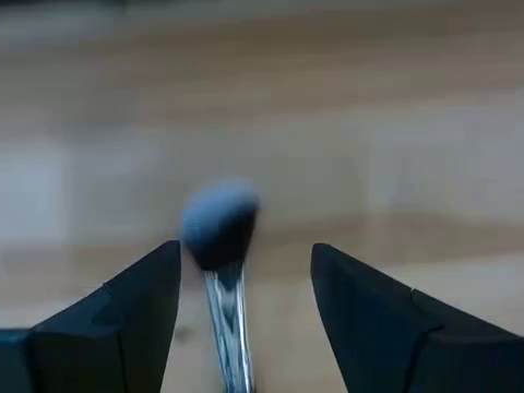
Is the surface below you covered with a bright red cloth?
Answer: No, the surface is light brown and looks like wood.
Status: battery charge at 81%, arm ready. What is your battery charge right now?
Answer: My battery charge is 81%.
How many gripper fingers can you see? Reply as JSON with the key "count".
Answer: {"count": 2}
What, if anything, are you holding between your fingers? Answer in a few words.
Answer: Nothing, the gripper is open
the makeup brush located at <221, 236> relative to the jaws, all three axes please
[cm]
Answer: Left by 1.0 cm, then up by 0.4 cm, then forward by 1.0 cm.
